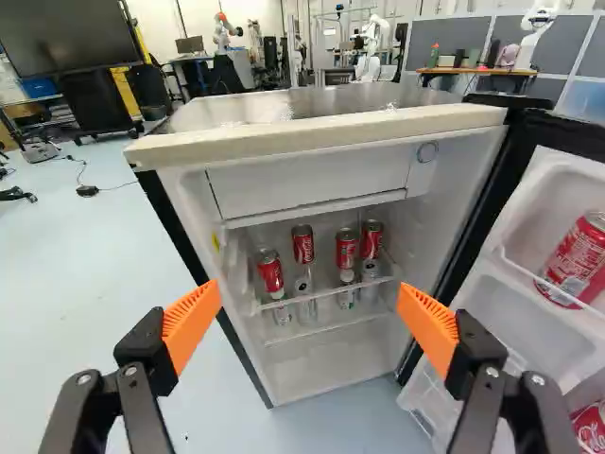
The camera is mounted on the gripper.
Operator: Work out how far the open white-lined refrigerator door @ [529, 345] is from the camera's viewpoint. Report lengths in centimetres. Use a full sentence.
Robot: The camera sees the open white-lined refrigerator door @ [529, 345] at a depth of 31.0 centimeters.
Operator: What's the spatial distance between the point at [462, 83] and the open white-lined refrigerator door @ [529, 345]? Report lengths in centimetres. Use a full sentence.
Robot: In the real scene, the point at [462, 83] and the open white-lined refrigerator door @ [529, 345] are separated by 343.8 centimeters, point to point.
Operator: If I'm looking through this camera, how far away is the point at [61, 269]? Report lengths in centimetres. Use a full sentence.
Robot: Measured from the camera, the point at [61, 269] is 123.1 centimeters away.
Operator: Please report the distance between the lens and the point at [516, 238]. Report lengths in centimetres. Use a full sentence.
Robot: Seen from the camera, the point at [516, 238] lies at a depth of 28.8 centimeters.
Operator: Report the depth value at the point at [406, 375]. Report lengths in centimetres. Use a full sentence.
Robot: The point at [406, 375] has a depth from the camera of 70.2 centimeters.
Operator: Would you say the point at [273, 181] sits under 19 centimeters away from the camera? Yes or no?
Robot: No.
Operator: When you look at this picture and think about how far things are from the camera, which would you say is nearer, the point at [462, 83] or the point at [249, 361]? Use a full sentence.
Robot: Of the point at [249, 361] and the point at [462, 83], the one nearer the lens is the point at [249, 361].
